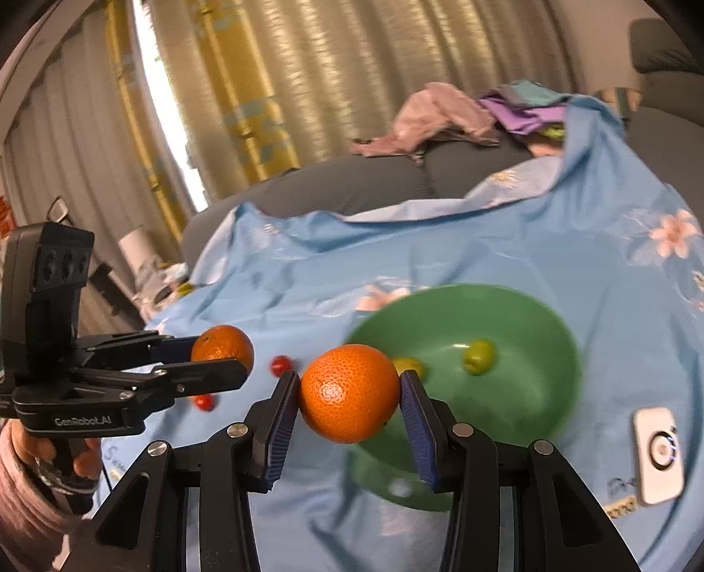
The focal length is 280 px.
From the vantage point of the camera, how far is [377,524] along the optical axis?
0.522 ft

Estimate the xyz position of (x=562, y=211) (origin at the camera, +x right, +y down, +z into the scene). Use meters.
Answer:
(0.436, -0.163, 0.451)

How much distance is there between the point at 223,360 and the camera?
5.19 inches

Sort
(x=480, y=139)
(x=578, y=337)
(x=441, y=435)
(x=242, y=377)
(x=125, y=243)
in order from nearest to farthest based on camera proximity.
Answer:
(x=441, y=435) → (x=242, y=377) → (x=578, y=337) → (x=480, y=139) → (x=125, y=243)

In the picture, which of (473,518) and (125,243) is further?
(125,243)

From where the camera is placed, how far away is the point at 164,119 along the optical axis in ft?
2.869

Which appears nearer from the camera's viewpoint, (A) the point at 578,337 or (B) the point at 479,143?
(A) the point at 578,337

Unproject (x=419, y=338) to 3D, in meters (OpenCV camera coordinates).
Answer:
(0.073, 0.056, 0.294)

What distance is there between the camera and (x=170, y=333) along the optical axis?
51.5cm

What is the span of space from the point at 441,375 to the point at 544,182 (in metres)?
0.475

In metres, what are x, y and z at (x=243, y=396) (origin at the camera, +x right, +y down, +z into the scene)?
(-0.146, 0.146, 0.337)

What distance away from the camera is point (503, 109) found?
50.6 cm

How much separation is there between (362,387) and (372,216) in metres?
0.569

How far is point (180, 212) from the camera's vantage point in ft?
3.661

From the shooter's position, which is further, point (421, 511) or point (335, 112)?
point (335, 112)

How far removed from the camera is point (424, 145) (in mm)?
611

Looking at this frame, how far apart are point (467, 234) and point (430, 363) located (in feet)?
1.083

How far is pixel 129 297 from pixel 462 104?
1671 mm

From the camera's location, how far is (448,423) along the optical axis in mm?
77

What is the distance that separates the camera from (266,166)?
1040 millimetres

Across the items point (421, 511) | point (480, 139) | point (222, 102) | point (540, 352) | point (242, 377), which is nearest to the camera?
point (242, 377)

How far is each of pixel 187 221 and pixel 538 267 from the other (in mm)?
1315

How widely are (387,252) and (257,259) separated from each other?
33.2 cm
